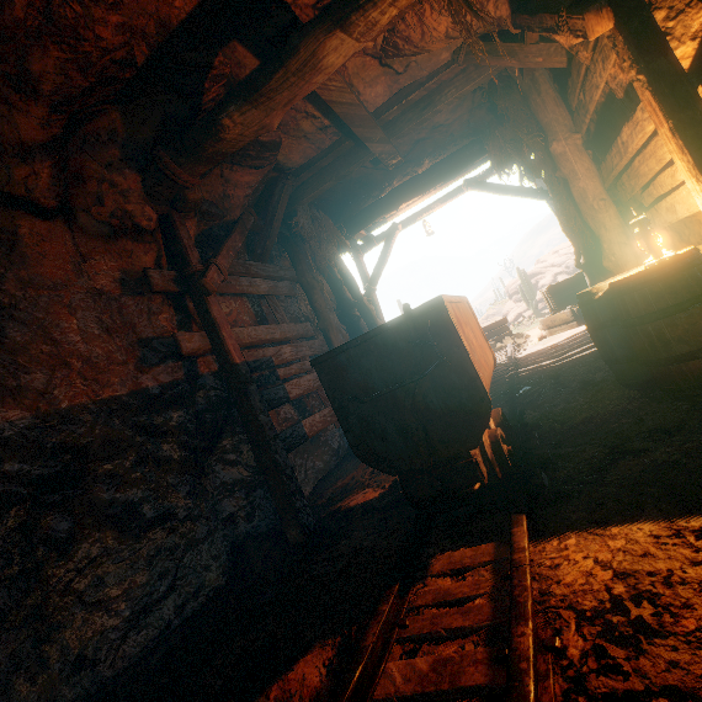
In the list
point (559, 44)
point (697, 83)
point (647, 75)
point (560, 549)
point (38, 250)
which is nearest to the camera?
point (560, 549)

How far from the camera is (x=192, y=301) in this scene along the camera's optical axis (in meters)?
4.21

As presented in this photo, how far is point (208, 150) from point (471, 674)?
410 centimetres

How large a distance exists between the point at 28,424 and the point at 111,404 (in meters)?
0.58

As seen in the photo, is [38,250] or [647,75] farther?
[38,250]

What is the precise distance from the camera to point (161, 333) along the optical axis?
13.5 ft

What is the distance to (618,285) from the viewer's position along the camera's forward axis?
2980 mm

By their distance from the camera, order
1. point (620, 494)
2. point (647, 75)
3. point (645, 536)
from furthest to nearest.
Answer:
point (647, 75)
point (620, 494)
point (645, 536)

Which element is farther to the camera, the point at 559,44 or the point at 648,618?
the point at 559,44

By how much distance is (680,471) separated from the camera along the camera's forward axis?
2024mm

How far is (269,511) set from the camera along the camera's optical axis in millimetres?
4948

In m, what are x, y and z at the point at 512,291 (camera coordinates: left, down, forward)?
(-15.70, -5.84, 37.35)

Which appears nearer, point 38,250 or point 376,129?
point 38,250

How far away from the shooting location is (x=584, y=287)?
8.71 metres

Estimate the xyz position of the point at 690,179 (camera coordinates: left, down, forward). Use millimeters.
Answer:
(-2268, -1150, 2510)

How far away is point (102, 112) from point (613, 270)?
5.87m

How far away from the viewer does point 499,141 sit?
649 cm

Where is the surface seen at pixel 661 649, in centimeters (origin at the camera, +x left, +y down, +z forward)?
(-96, 92, 122)

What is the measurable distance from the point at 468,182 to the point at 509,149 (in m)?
3.08

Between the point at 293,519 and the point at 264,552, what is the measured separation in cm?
49

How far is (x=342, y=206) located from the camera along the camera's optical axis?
296 inches

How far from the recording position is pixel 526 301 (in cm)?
2513

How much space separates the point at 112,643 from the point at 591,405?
4.50m
